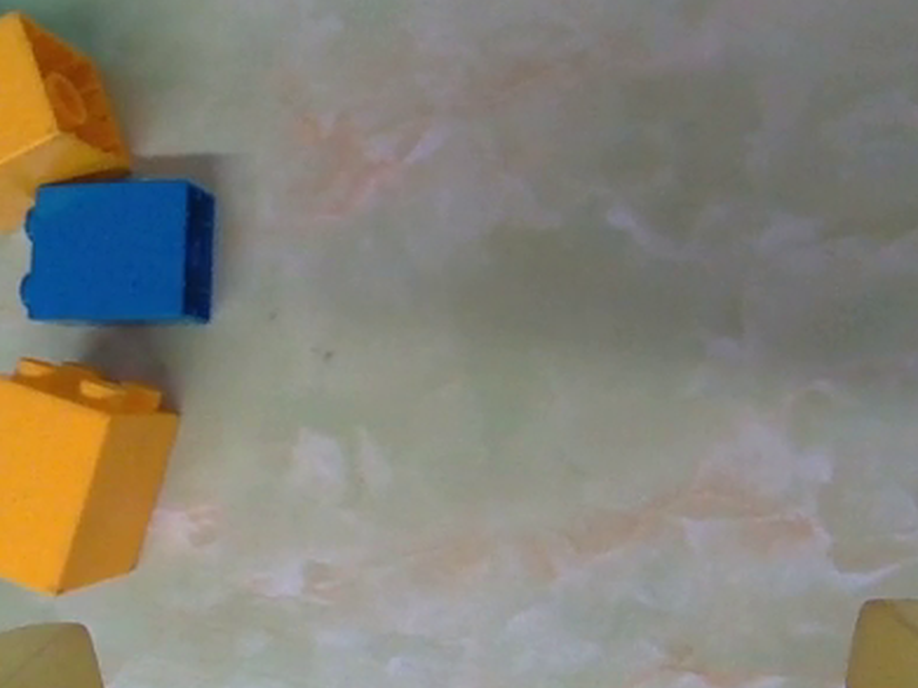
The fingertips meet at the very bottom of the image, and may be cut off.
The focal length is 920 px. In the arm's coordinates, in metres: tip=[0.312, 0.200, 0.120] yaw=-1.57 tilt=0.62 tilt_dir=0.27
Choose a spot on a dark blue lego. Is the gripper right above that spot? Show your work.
Dark blue lego: pixel (123, 250)
Where the gripper would land: (563, 543)
Error right in the image: about -0.094 m
Error up in the image: about 0.067 m
Image right, in the arm's axes = (cos(yaw), sin(yaw)) = (cos(-1.57), sin(-1.57)) = (0.001, -1.000)
Image up, in the arm's axes = (-sin(yaw), cos(yaw)) = (1.000, 0.001)
Move = error right * image right + error up * image up = -0.094 * (0.001, -1.000) + 0.067 * (1.000, 0.001) = (0.067, 0.094) m
Target = tip + move = (0.312, 0.200) + (0.067, 0.094) = (0.379, 0.294) m
Length of the move = sqrt(0.067^2 + 0.094^2) = 0.115 m
Lined up (within 0.02 m)? 0.115 >= 0.02, so no
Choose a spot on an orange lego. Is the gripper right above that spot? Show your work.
Orange lego: pixel (3, 113)
Where the gripper would land: (563, 543)
Error right in the image: about -0.114 m
Error up in the image: about 0.095 m
Image right, in the arm's axes = (cos(yaw), sin(yaw)) = (cos(-1.57), sin(-1.57)) = (0.001, -1.000)
Image up, in the arm's axes = (-sin(yaw), cos(yaw)) = (1.000, 0.001)
Move = error right * image right + error up * image up = -0.114 * (0.001, -1.000) + 0.095 * (1.000, 0.001) = (0.095, 0.114) m
Target = tip + move = (0.312, 0.200) + (0.095, 0.114) = (0.407, 0.314) m
Length of the move = sqrt(0.095^2 + 0.114^2) = 0.148 m
Lined up (within 0.02 m)? 0.148 >= 0.02, so no
